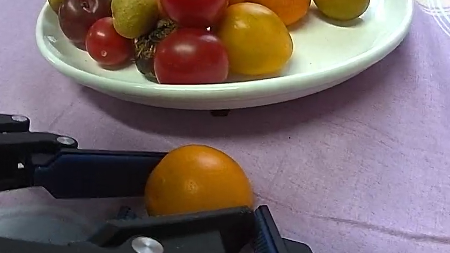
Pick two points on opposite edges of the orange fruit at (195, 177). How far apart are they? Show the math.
Actual span ~ 3.5 cm
Edge pixels: (146, 183), (244, 173)
Span in pixels = sqrt((244 - 146)**2 + (183 - 173)**2) = 99 px
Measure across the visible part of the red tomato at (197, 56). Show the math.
Actual span ~ 3.1 cm
Edge pixels: (154, 56), (227, 56)
Span in pixels = 227 - 154 = 73 px
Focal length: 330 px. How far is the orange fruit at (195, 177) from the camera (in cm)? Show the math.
Distance from the camera = focal length * actual span / span in pixels = 330 * 3.5 / 99 = 11.7 cm
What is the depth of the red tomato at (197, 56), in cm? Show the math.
Distance from the camera = focal length * actual span / span in pixels = 330 * 3.1 / 73 = 14.0 cm
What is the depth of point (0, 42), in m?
0.26
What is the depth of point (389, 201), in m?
0.12
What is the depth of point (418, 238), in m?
0.11
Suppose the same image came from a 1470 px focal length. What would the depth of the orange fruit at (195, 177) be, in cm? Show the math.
Distance from the camera = focal length * actual span / span in pixels = 1470 * 3.5 / 99 = 52.0 cm
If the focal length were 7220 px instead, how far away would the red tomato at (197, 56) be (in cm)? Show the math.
Distance from the camera = focal length * actual span / span in pixels = 7220 * 3.1 / 73 = 306.6 cm
